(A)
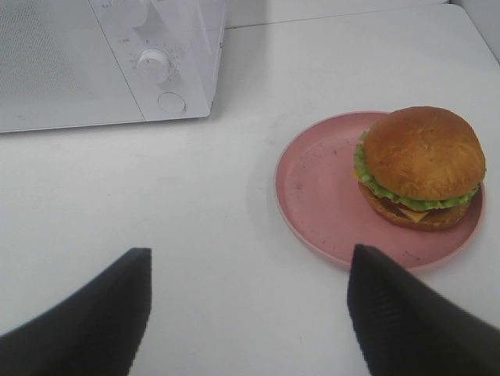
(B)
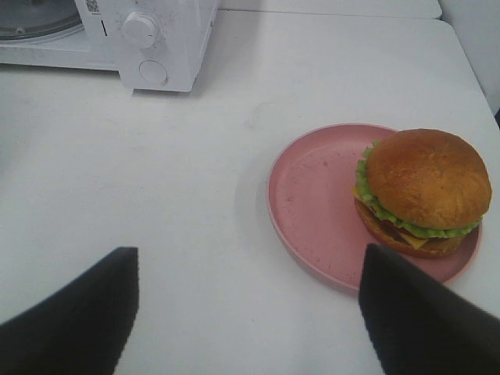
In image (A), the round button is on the left.
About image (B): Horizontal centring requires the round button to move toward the right.
